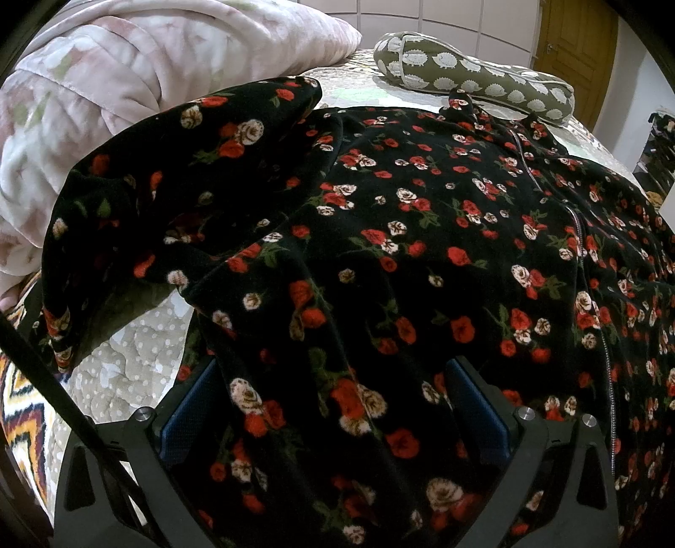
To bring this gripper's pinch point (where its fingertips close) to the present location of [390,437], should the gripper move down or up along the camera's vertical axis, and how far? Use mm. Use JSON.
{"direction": "down", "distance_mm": 22}

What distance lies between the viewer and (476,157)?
0.198 metres

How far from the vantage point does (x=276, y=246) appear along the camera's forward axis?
0.404 feet

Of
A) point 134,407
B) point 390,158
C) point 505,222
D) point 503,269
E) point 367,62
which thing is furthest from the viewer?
point 367,62

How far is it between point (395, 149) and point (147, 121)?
0.615ft

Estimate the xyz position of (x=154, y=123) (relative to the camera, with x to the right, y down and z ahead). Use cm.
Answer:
(-8.2, -7.3, 8.0)

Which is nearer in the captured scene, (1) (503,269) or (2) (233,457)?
(2) (233,457)

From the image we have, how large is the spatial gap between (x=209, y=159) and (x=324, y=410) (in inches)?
4.88

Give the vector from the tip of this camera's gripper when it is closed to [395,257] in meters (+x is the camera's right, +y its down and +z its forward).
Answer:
(0.032, -0.048, 0.003)

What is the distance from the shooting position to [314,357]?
0.314ft

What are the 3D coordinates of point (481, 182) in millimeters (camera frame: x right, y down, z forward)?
(118, -81, 175)

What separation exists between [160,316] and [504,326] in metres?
0.185

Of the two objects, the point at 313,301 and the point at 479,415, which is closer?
the point at 479,415

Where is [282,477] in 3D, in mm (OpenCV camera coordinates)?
(-19, 71, 74)

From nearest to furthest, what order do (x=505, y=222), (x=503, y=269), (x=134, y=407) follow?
1. (x=134, y=407)
2. (x=503, y=269)
3. (x=505, y=222)

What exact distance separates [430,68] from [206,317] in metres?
0.450

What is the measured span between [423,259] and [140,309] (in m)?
0.168

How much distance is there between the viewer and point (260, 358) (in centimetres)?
10.2

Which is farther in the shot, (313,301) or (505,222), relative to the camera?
(505,222)

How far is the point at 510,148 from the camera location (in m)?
0.204

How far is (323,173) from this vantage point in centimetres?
16.9

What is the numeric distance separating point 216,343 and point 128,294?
9.2 cm

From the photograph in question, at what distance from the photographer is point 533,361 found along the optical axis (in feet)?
0.325

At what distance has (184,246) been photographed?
10.9 cm

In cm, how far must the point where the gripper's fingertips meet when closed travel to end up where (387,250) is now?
5.9

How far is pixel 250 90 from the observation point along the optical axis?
0.383 feet

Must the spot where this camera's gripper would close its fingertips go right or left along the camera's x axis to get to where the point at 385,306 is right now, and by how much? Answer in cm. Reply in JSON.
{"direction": "right", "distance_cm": 2.2}
